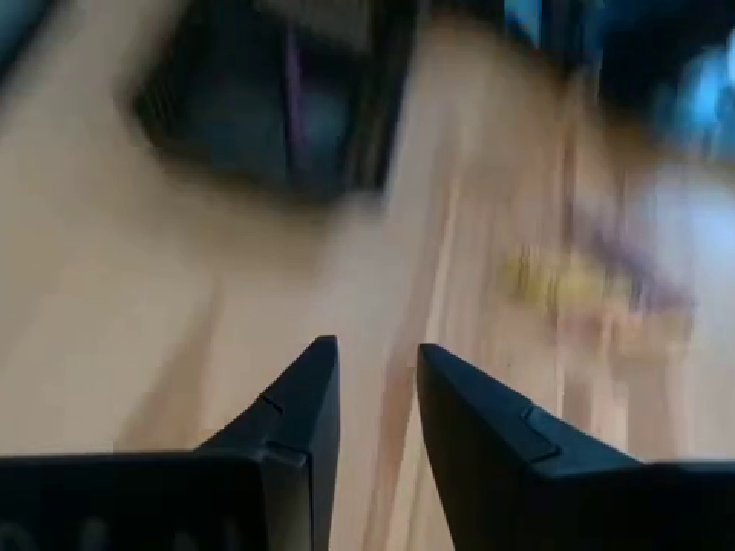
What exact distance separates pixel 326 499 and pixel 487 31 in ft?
1.214

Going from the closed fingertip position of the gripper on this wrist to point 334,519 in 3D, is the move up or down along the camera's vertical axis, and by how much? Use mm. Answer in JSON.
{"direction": "down", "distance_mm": 87}

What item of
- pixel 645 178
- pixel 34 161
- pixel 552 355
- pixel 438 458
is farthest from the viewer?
pixel 645 178

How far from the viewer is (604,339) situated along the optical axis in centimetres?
30.7

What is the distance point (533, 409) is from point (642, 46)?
15.04 inches

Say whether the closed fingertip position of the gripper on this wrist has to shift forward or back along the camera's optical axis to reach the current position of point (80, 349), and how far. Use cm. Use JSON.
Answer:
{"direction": "forward", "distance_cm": 9.1}

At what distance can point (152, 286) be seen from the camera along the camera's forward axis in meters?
0.220

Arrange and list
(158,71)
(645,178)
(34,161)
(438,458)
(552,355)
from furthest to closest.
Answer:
(645,178) > (552,355) > (158,71) > (34,161) > (438,458)

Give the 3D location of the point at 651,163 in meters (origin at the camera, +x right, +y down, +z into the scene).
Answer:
(0.214, -0.085, 0.385)

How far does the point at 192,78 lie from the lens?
254 millimetres

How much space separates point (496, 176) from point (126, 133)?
21.8 centimetres

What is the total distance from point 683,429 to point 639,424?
35 mm

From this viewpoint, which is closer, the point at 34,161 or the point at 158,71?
the point at 34,161

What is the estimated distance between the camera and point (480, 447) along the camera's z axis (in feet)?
0.239

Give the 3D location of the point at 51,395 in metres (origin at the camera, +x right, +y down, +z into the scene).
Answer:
(-0.126, 0.048, 0.191)

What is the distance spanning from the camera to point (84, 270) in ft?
0.693

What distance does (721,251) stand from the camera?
0.379 m

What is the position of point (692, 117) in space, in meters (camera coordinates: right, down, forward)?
(0.249, -0.121, 0.391)

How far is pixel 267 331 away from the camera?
9.15 inches

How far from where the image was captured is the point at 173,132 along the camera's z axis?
9.40 inches

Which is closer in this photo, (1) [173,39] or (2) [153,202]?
(2) [153,202]

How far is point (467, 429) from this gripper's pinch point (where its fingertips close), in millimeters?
34

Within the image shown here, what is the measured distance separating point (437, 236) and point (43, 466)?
0.263 metres

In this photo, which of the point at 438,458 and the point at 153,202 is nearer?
the point at 438,458

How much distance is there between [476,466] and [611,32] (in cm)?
39.4

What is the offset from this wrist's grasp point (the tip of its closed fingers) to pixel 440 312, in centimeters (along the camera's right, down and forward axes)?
(3.4, 0.2, 16.1)

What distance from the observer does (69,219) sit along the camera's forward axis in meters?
0.216
